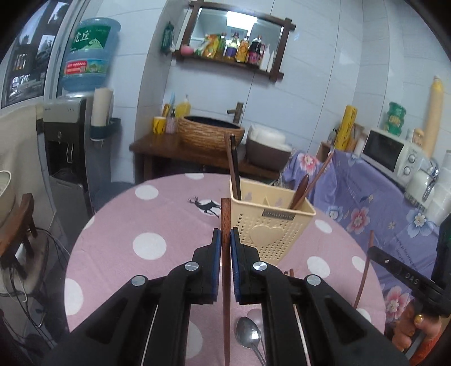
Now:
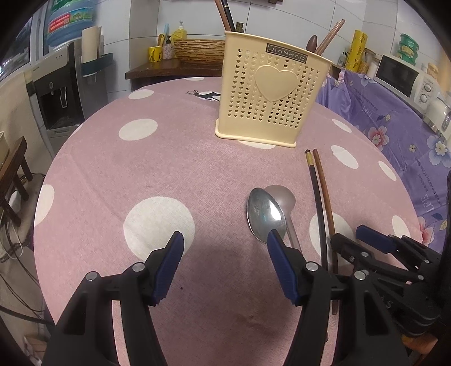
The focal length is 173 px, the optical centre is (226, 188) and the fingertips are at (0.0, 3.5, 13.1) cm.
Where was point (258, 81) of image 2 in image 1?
[252, 235]
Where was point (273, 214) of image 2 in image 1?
[251, 334]
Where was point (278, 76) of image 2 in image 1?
[268, 231]
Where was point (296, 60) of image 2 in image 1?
[285, 219]
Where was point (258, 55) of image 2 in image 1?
[255, 218]
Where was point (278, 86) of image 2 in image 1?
[267, 237]
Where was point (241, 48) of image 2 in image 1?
[243, 213]
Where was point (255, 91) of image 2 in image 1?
[249, 240]
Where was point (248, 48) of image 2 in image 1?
[248, 213]
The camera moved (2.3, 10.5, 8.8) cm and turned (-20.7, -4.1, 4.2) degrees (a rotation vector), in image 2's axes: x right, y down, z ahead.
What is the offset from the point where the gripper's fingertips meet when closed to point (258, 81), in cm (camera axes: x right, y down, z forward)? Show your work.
Match in image 1: (252, 235)
Lens distortion: too large to triangulate
Estimated depth: about 18.2 cm
Right of the camera: about 3.9 cm
Down from the camera: about -13.3 cm
From the fingertips = (right, down, depth) - fingertips = (3.9, -13.3, 18.2) - (0.0, 3.5, 13.1) = (3.9, -16.8, 5.1) cm
Between the fingers? no
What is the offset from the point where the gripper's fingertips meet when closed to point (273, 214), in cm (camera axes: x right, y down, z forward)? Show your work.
Match in image 1: (251, 334)
Lens distortion: too large to triangulate
Estimated depth: about 15.1 cm
Right of the camera: about 4.3 cm
Down from the camera: about 2.3 cm
From the fingertips = (right, down, depth) - fingertips = (4.3, 2.3, 15.1) - (0.0, 3.5, 13.1) = (4.3, -1.2, 2.0) cm
Between the fingers? no
